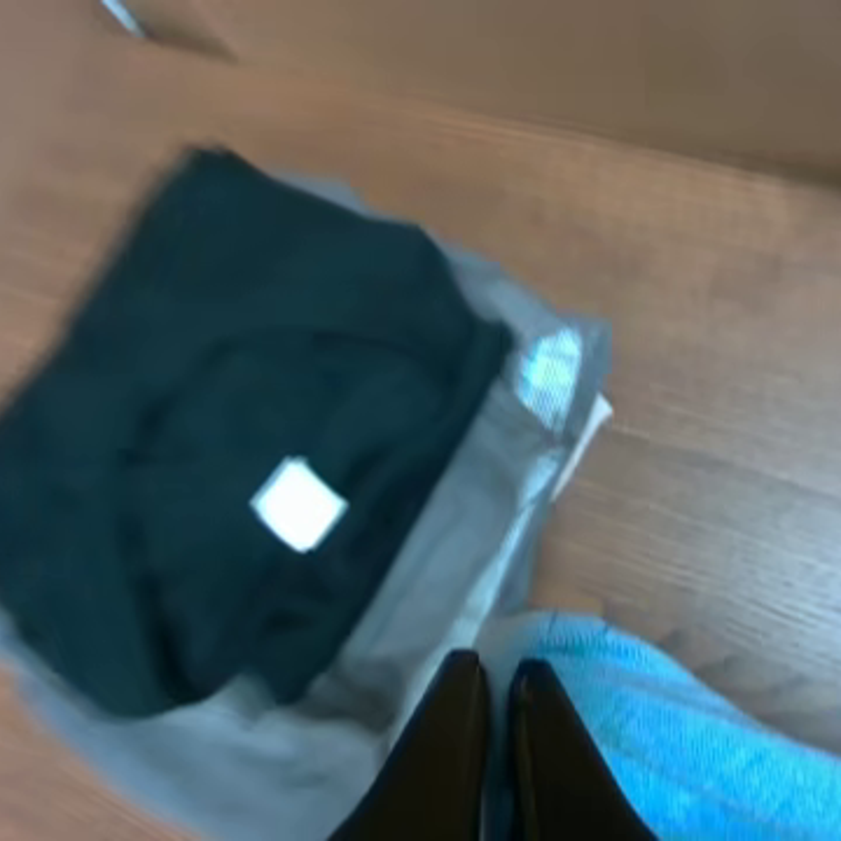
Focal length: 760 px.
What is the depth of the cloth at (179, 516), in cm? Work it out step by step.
True span ≈ 23.6 cm
Opposite edges: (66, 675), (389, 222)
Span in pixels = sqrt((389 - 66)^2 + (675 - 222)^2) = 556 px
Distance from the camera = focal length * true span / span in pixels = 760 * 23.6 / 556 = 32.3 cm
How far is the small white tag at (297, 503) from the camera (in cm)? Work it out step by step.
True span ≈ 3.4 cm
Opposite edges: (270, 477), (327, 533)
Span in pixels = sqrt((327 - 270)^2 + (533 - 477)^2) = 80 px
Distance from the camera = focal length * true span / span in pixels = 760 * 3.4 / 80 = 32.3 cm
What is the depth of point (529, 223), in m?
0.446
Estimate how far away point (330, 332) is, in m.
0.301
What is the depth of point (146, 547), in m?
0.323
